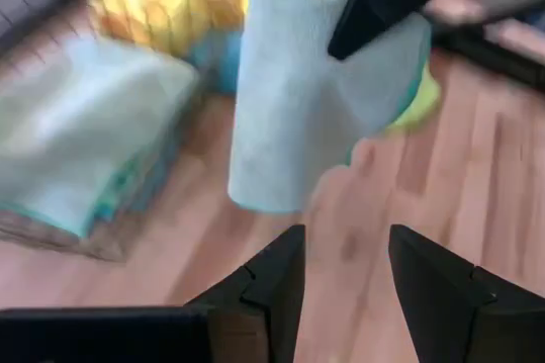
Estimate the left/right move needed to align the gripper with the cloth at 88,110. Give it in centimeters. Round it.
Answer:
Left: 24 cm
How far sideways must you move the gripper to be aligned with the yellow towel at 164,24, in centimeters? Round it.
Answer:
Left: 21 cm
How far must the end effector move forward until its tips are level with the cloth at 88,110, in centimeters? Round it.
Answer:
23 cm
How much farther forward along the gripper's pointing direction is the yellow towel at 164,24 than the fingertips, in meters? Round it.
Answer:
0.35 m
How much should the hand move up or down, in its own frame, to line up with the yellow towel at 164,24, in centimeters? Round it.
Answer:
Up: 10 cm
